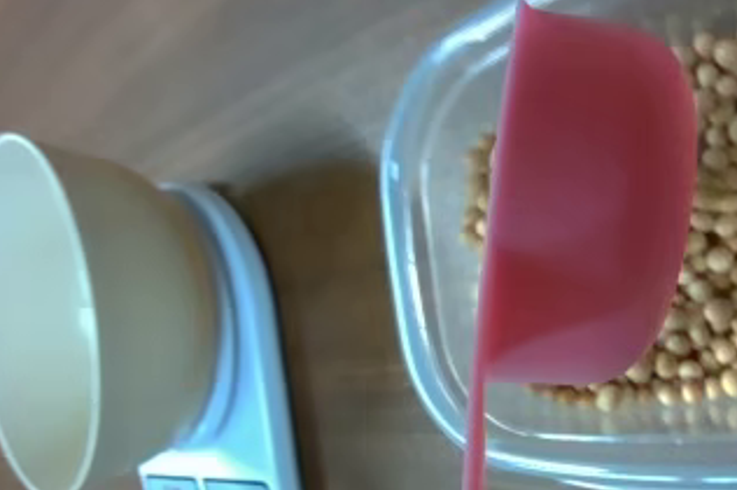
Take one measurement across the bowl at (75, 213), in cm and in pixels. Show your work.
Physical size: about 13.5 cm
Edges: (73, 154), (109, 476)
Size in pixels = sqrt((109 - 73)^2 + (476 - 154)^2) = 324 px
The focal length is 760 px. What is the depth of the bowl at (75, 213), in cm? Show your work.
Depth = focal length * physical size / size in pixels = 760 * 13.5 / 324 = 31.7 cm
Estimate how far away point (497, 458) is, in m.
0.195
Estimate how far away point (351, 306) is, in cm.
34.4
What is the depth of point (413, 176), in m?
0.209
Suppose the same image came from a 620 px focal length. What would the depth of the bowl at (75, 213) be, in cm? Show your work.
Depth = focal length * physical size / size in pixels = 620 * 13.5 / 324 = 25.8 cm
